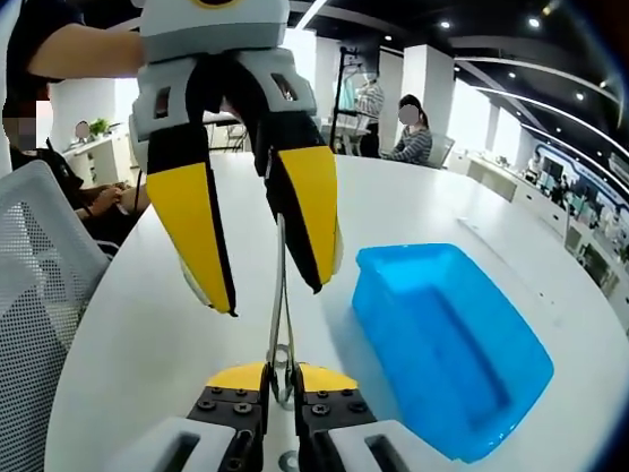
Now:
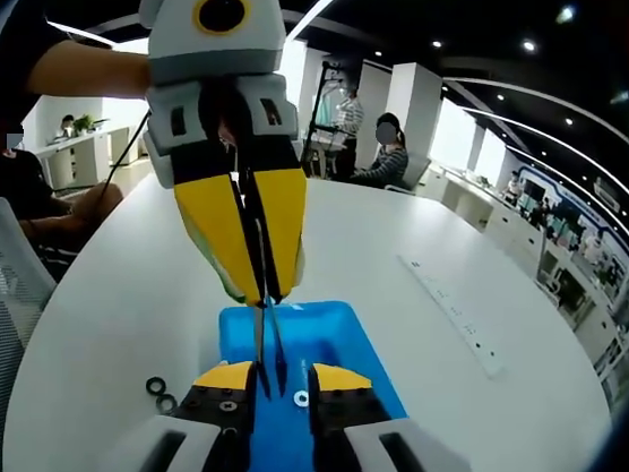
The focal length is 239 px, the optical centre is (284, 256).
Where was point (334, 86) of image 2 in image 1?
[353, 71]
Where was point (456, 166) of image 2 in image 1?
[474, 148]
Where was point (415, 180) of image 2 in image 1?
[441, 161]
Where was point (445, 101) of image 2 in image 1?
[458, 81]
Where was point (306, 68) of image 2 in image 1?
[318, 57]
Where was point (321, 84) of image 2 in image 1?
[341, 70]
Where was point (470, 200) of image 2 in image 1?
[493, 180]
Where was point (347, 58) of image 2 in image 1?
[364, 42]
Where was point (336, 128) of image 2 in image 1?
[359, 112]
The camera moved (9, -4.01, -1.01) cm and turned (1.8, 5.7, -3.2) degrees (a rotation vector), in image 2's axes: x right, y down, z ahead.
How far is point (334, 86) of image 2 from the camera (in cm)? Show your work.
In image 1: (353, 71)
Lens distortion: too large to triangulate
Depth ≈ 153.3 cm
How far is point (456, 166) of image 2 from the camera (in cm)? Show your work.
In image 1: (474, 148)
Lens distortion: too large to triangulate
Depth ≈ 405.4 cm
